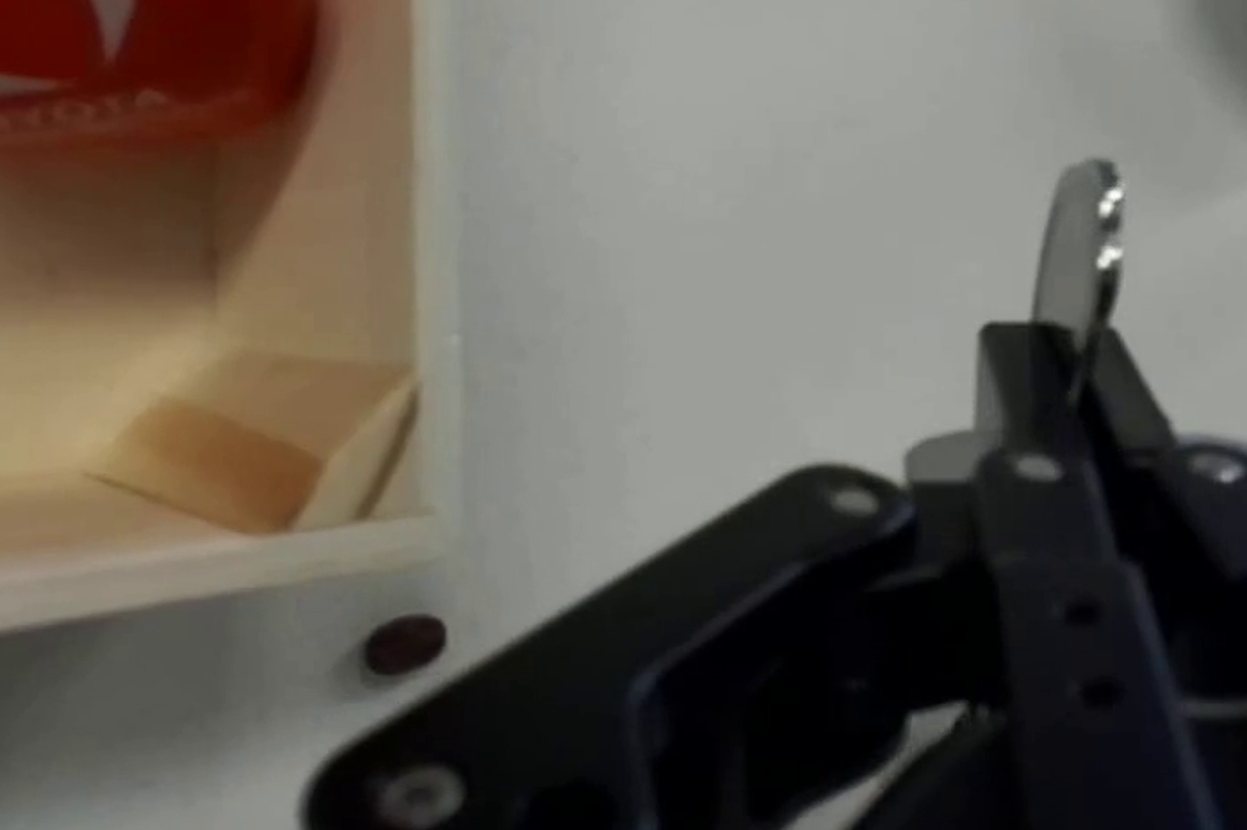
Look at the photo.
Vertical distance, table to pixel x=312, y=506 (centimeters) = 6.1
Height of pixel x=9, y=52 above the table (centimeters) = 4.4
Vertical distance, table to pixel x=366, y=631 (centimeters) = 0.0
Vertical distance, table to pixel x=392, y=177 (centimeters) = 5.6
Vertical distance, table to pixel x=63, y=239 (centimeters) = 0.0
